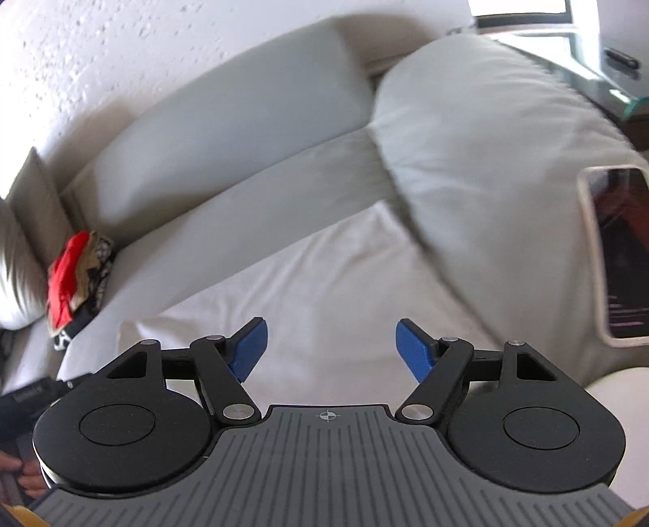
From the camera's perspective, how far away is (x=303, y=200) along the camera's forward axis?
46.6 cm

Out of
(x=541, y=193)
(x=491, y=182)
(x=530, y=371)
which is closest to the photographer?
(x=530, y=371)

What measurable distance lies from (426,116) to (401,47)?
1.149ft

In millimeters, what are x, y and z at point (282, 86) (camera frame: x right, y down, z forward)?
(-94, -333, 521)

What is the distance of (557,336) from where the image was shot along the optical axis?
0.181 metres

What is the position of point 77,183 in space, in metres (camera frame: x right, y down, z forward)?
(-0.768, -0.222, 0.660)

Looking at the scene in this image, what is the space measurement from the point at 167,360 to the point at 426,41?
2.589 ft

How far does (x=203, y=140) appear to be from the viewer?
0.580 metres

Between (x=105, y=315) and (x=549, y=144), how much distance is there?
2.569 ft

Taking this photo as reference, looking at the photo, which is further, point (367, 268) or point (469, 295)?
point (367, 268)

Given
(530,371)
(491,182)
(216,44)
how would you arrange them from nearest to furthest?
1. (530,371)
2. (491,182)
3. (216,44)

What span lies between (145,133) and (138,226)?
24.5 cm

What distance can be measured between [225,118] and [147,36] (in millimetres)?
364

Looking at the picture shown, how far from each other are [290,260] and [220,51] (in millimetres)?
578

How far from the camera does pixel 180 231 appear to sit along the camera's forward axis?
22.74 inches

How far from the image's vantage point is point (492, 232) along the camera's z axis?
26.0 cm

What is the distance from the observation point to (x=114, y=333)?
43.5 centimetres

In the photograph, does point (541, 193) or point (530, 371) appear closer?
point (530, 371)

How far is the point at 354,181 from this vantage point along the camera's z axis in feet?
1.489

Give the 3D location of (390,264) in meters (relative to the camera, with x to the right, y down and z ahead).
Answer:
(0.062, 0.008, 0.312)

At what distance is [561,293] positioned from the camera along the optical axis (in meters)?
0.191

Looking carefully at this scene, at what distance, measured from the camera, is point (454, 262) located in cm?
28.5

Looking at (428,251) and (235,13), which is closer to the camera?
(428,251)
